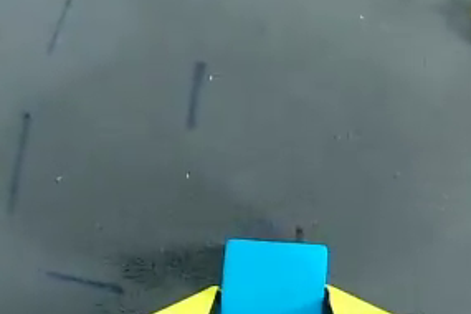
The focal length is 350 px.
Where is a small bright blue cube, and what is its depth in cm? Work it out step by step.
Position in the image: (275, 283)
Edge pixels: (221, 288), (324, 293)
Apparent size = √((324 - 221)² + (293 - 288)²) = 103 px
Actual size ≈ 3.0 cm
Depth = focal length · actual size / apparent size = 350 · 3.0 / 103 = 10.2 cm
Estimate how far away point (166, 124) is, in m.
0.14
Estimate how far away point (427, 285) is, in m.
0.14
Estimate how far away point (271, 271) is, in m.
0.10
